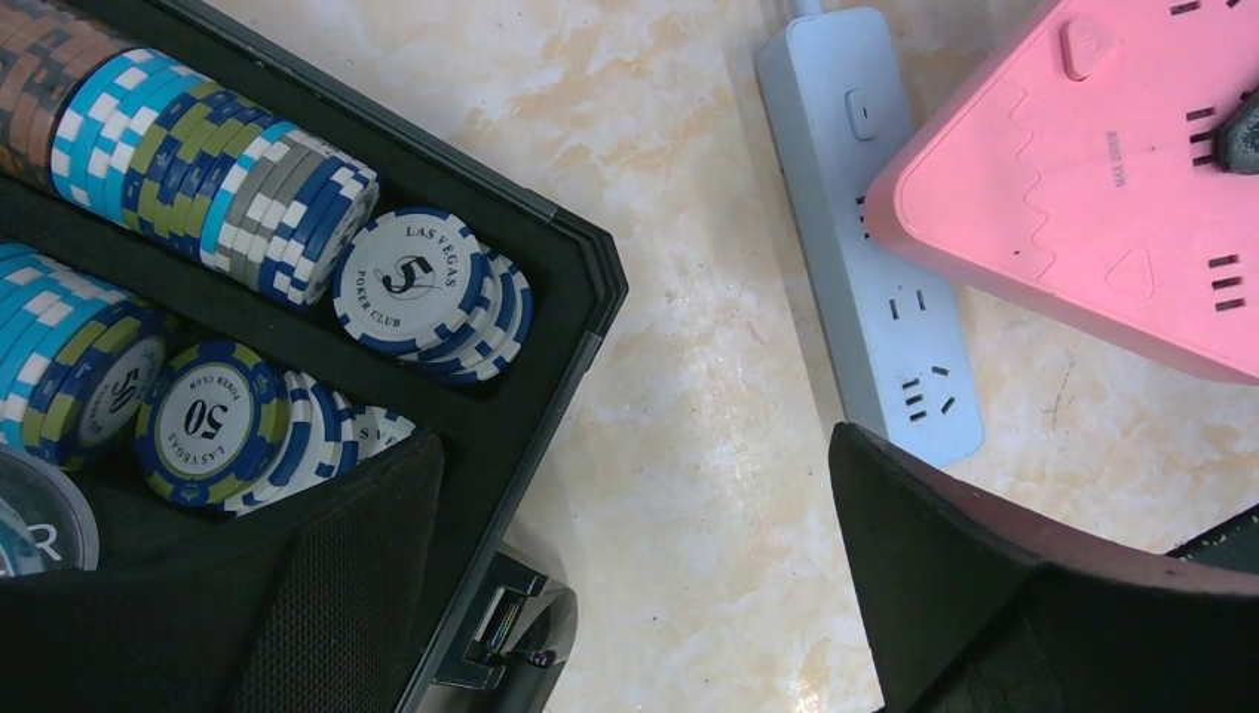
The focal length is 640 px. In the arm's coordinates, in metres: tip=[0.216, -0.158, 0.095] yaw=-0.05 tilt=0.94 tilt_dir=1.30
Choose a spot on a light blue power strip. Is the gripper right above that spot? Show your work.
Light blue power strip: pixel (827, 70)
Going straight down, the gripper lands at: (572, 419)
Gap right in the picture ≈ 0.084 m
Gap up in the picture ≈ 0.123 m
Picture right, in the arm's axes = (cos(yaw), sin(yaw)) = (cos(-0.05), sin(-0.05)) = (0.999, -0.050)
Picture up, in the arm's axes = (-sin(yaw), cos(yaw)) = (0.050, 0.999)
Move = gap right × picture right + gap up × picture up = 0.084 × (0.999, -0.050) + 0.123 × (0.050, 0.999) = (0.090, 0.119) m
New position = tip + move = (0.216, -0.158) + (0.090, 0.119) = (0.306, -0.039) m
Distance to move = √(0.090² + 0.119²) = 0.149 m
Lined up (within 0.02 m)? 0.149 ≥ 0.02, so no
